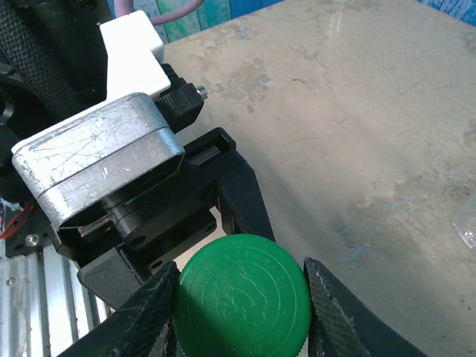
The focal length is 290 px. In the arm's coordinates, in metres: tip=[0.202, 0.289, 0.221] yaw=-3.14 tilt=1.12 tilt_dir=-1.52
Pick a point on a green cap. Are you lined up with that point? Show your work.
Green cap: pixel (242, 303)
Spot straight below the gripper: (242, 276)
Gap right in the picture ~ 0.001 m
Gap up in the picture ~ -0.012 m
Picture right, in the arm's axes = (cos(yaw), sin(yaw)) = (cos(-3.14), sin(-3.14)) = (-1.000, -0.002)
Picture up, in the arm's axes = (-sin(yaw), cos(yaw)) = (0.002, -1.000)
Move = gap right * picture right + gap up * picture up = 0.001 * (-1.000, -0.002) + (-0.012) * (0.002, -1.000) = (-0.001, 0.012) m
New position = tip + move = (0.202, 0.289) + (-0.001, 0.012) = (0.201, 0.301) m
Distance to move = sqrt((-0.001)**2 + 0.012**2) = 0.012 m
Lined up (within 0.02 m)? 0.012 < 0.02, so yes
